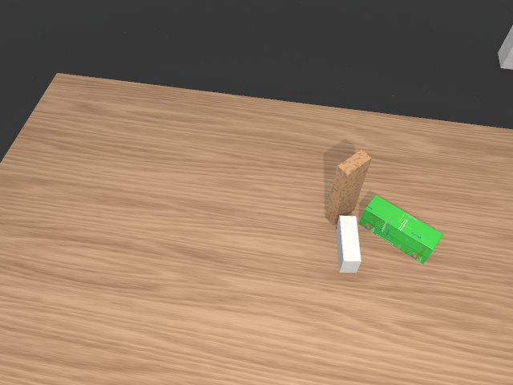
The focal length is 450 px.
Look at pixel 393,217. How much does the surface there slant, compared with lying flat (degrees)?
0
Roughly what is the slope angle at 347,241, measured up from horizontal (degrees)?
0
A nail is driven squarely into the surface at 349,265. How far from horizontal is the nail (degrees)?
0
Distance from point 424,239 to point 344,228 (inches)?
3
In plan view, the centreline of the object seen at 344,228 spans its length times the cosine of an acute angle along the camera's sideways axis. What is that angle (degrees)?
88
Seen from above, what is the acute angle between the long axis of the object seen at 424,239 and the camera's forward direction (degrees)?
51
